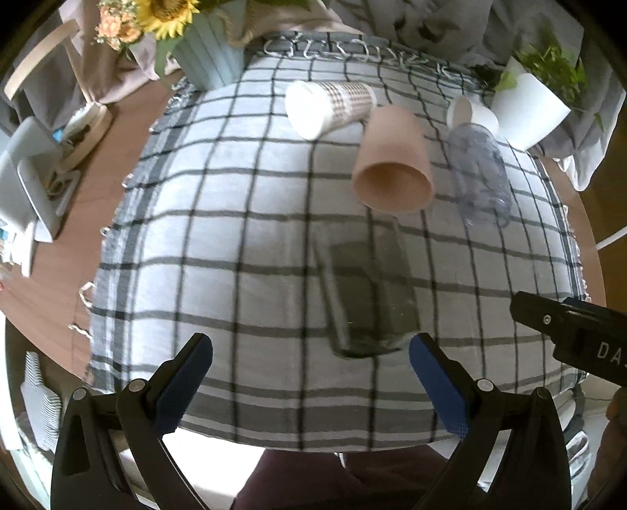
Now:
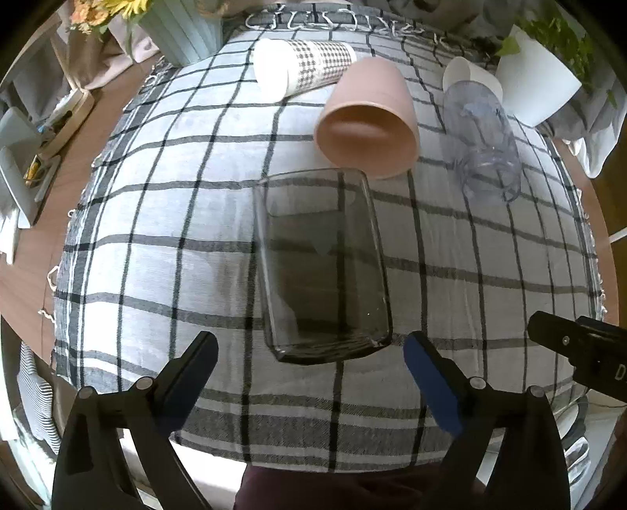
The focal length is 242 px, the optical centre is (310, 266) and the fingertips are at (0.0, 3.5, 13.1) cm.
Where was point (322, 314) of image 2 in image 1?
[361, 322]
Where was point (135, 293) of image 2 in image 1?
[192, 310]
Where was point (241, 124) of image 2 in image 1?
[280, 160]
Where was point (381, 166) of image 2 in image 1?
[402, 205]
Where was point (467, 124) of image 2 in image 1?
[469, 165]
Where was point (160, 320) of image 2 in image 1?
[221, 334]
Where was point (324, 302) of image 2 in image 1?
[363, 313]
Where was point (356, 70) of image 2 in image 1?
[382, 125]
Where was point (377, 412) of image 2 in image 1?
[405, 397]
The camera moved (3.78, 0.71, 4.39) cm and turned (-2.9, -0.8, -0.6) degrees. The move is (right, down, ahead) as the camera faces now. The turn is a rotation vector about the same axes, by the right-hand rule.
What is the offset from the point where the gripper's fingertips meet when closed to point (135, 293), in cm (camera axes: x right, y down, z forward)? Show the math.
In image 1: (192, 310)
Lens distortion: too large to triangulate
Estimated depth ≈ 15.8 cm
Right of the camera ≈ -14.3 cm
Down from the camera ≈ 2.2 cm
From the fingertips = (right, down, depth) - fingertips = (-14.3, 2.2, 15.8) - (0.0, 3.5, 13.1) = (-14.3, -1.3, 2.7) cm
Between the fingers? no
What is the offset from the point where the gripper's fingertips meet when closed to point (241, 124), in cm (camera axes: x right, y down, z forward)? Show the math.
In image 1: (280, 160)
Lens distortion: too large to triangulate
Estimated depth ≈ 19.8 cm
Right of the camera ≈ -6.7 cm
Down from the camera ≈ -13.6 cm
From the fingertips = (right, down, depth) - fingertips = (-6.7, -13.6, 19.8) - (0.0, 3.5, 13.1) = (-6.7, -17.1, 6.7) cm
Between the fingers? no
